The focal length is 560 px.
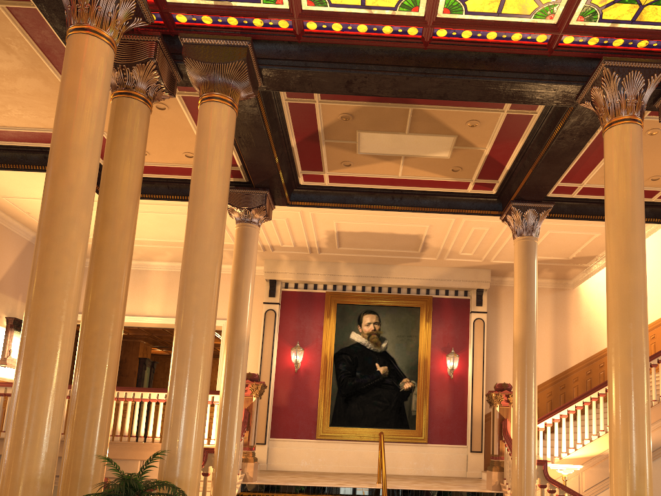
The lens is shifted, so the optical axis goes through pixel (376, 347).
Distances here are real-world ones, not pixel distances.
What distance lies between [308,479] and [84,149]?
7089 millimetres

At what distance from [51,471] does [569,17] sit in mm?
5714

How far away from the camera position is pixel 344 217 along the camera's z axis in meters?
10.4

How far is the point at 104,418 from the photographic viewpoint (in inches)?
191

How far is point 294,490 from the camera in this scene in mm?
8864

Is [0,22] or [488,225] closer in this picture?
[0,22]

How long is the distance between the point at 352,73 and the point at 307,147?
7.14 ft

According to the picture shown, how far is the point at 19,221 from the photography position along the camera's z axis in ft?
36.7

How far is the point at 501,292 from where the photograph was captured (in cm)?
1370

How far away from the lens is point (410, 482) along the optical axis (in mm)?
10449

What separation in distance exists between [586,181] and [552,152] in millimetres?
1621

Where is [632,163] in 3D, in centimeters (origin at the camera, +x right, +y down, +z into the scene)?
(240, -174, 527)

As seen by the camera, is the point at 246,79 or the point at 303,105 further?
the point at 303,105

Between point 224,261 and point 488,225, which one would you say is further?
point 224,261

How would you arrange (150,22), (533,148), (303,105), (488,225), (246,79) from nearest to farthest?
1. (150,22)
2. (246,79)
3. (303,105)
4. (533,148)
5. (488,225)

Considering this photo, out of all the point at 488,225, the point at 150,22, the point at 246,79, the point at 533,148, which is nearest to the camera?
the point at 150,22

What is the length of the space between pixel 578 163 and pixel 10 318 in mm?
10751

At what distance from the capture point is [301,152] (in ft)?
25.8

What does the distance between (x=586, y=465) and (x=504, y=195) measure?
15.3 feet

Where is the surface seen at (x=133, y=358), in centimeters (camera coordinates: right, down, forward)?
(-662, 29, 1544)

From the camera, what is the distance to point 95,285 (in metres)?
4.93

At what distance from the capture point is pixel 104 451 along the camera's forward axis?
4850 millimetres

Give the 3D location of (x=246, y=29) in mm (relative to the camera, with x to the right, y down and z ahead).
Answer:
(-1294, -3116, 5491)
